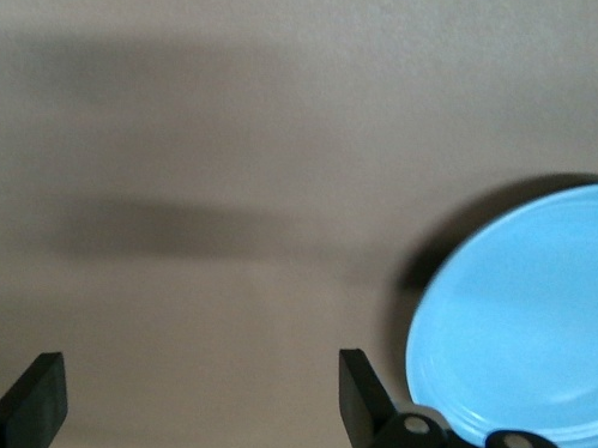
How far is the sky-blue plate at (531, 318) from the end of the gripper fingers in inches? No need to be exact. Format: JSON
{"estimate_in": 9}

